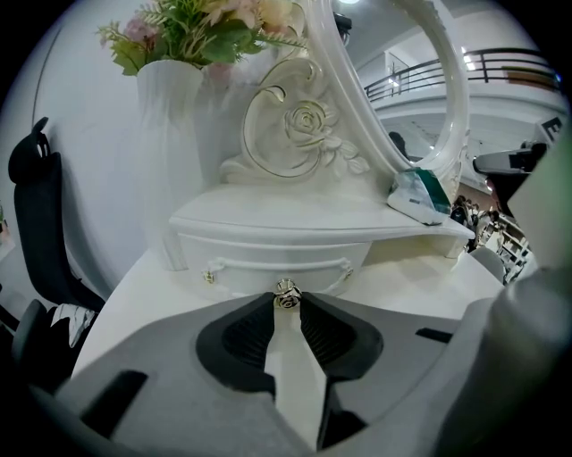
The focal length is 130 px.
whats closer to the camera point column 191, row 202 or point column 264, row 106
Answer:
point column 191, row 202
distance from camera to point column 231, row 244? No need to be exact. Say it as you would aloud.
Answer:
ninety-four millimetres
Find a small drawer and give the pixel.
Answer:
column 260, row 261
